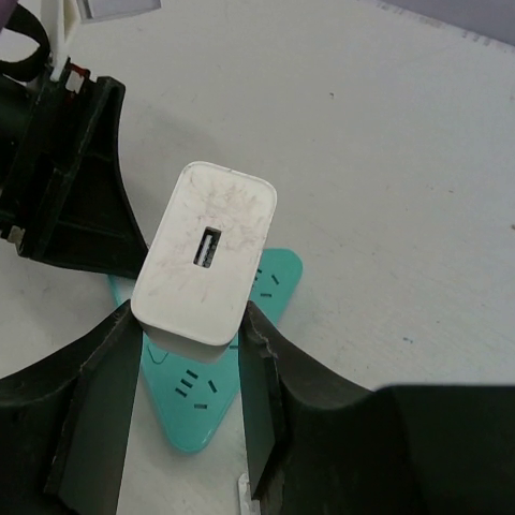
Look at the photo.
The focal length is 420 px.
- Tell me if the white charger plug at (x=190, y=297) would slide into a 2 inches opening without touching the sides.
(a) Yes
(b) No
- a
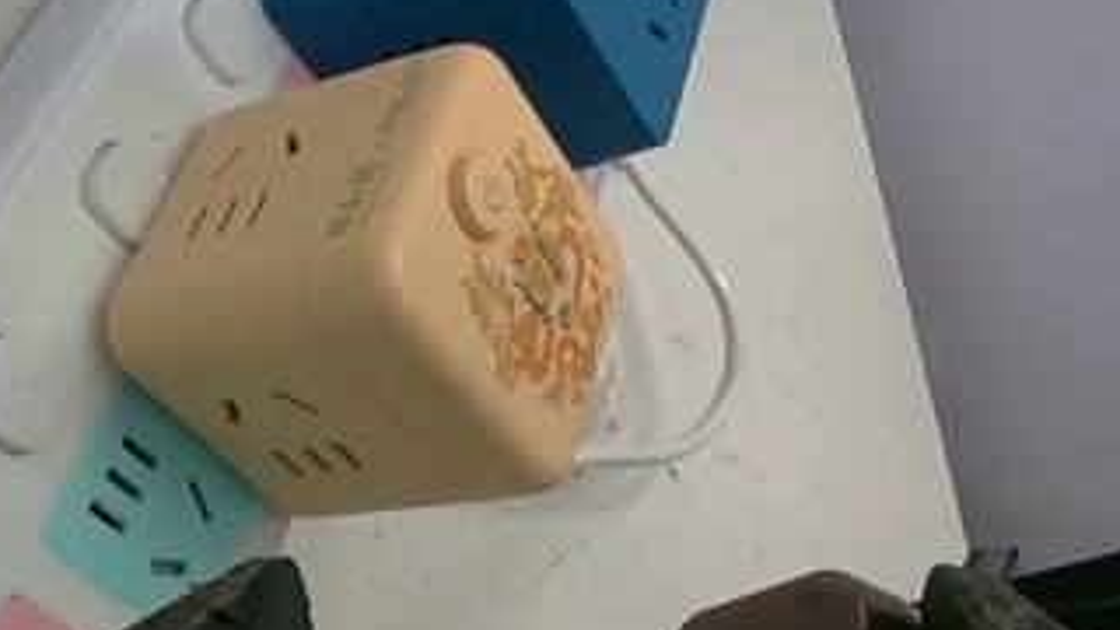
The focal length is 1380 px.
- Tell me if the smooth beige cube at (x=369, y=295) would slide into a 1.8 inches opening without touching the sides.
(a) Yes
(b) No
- b
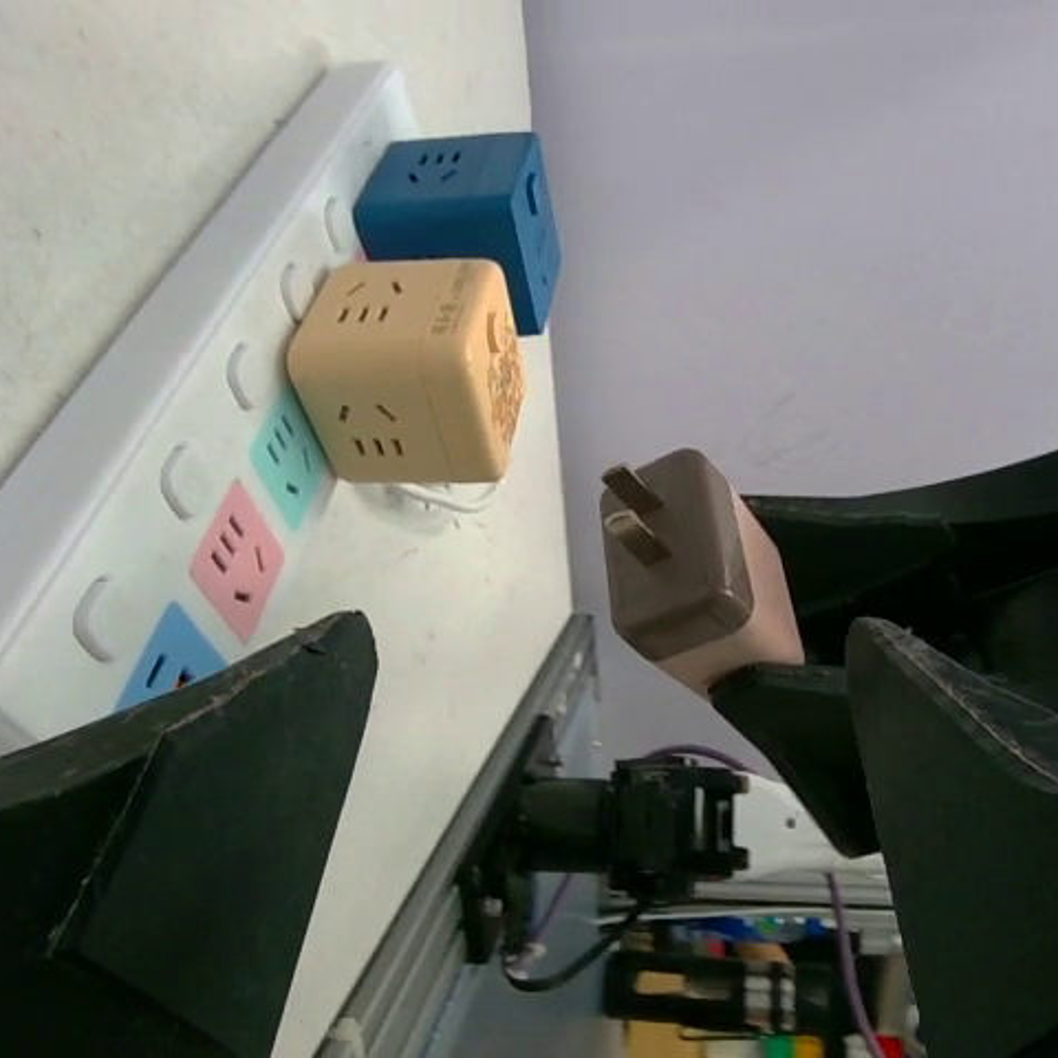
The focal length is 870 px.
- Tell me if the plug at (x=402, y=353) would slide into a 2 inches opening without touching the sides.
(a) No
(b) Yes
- a
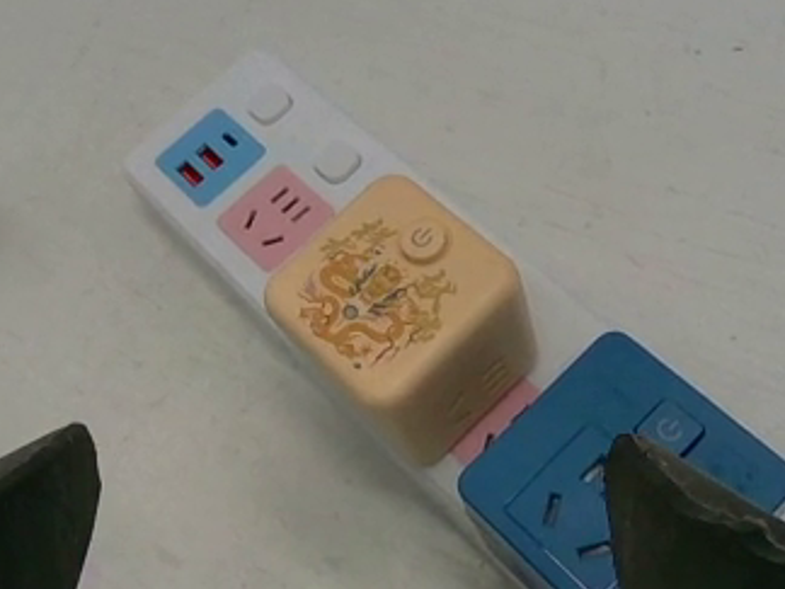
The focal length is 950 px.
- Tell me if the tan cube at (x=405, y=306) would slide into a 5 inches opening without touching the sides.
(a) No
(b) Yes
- b
